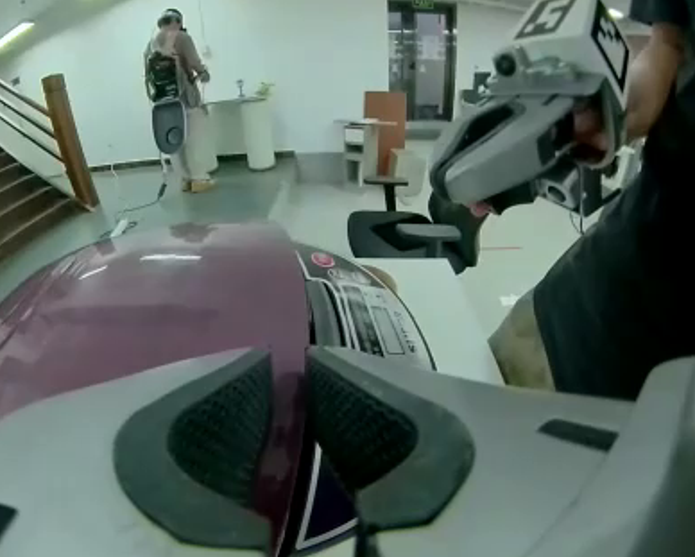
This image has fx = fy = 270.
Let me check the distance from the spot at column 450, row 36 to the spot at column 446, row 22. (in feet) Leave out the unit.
0.9
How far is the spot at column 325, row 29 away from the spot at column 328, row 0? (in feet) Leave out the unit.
1.0
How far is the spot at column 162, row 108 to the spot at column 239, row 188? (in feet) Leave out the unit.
3.2
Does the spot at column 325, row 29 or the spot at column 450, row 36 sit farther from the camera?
spot at column 450, row 36
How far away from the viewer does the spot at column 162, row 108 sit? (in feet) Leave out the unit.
5.0
